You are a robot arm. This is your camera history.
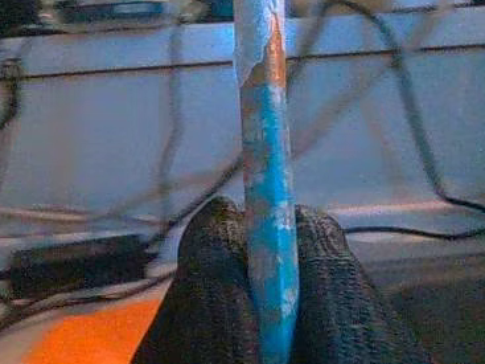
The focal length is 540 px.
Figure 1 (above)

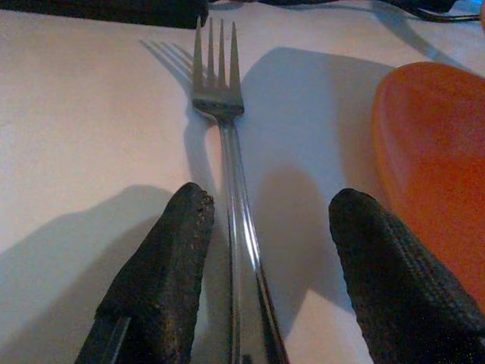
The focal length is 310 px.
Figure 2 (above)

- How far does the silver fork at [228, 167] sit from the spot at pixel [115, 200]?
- Around 4.5 cm, point to point.
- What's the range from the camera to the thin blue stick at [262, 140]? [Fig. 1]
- Its depth is about 7.9 cm.
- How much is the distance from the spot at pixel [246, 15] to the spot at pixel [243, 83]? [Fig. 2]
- Best guess: 8.9 cm.
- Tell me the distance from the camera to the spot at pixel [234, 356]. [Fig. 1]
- Somewhere near 6.1 cm.
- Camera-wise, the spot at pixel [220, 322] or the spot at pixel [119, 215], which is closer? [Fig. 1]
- The spot at pixel [220, 322] is nearer the lens.
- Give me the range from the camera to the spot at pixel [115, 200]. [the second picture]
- Approximately 11.2 cm.
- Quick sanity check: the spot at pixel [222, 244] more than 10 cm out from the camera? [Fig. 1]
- No
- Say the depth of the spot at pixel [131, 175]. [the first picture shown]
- Depth: 53.4 cm.
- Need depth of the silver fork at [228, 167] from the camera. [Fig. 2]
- The camera is 12.7 cm from the silver fork at [228, 167].
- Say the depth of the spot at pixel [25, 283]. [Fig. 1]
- Roughly 47.9 cm.
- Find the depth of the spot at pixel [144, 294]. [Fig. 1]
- That's 47.8 cm.
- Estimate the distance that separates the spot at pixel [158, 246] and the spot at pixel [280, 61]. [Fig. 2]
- My estimate is 15.6 cm.
